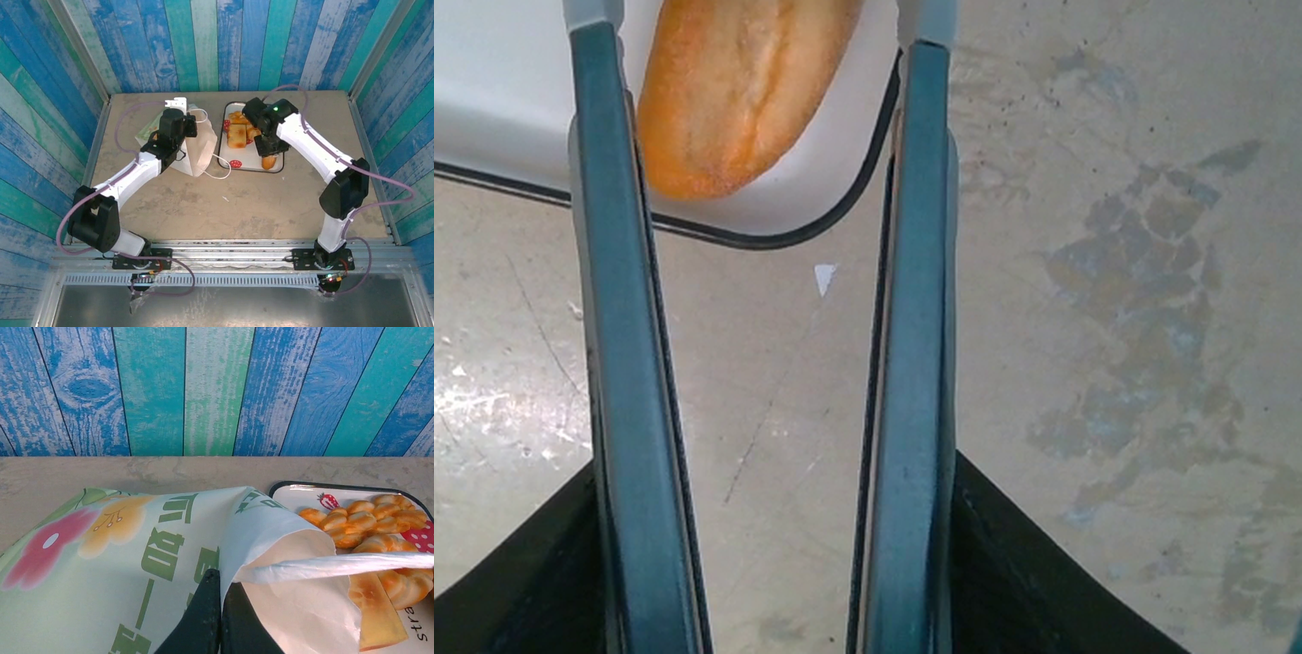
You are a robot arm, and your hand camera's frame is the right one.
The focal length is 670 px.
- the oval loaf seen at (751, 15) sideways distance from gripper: Left by 8 millimeters.
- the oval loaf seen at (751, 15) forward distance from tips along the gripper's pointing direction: 120 millimeters.
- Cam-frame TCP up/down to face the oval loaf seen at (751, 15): Up.
